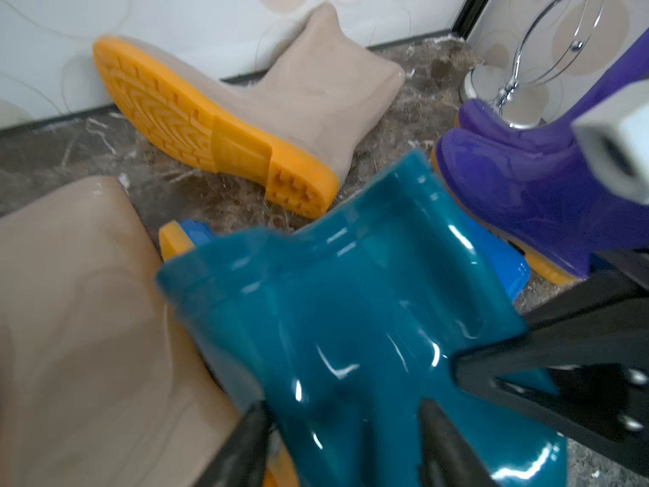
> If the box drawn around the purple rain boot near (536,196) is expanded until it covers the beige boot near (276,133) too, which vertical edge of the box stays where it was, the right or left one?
right
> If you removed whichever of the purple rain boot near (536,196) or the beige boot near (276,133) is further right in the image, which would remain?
the beige boot
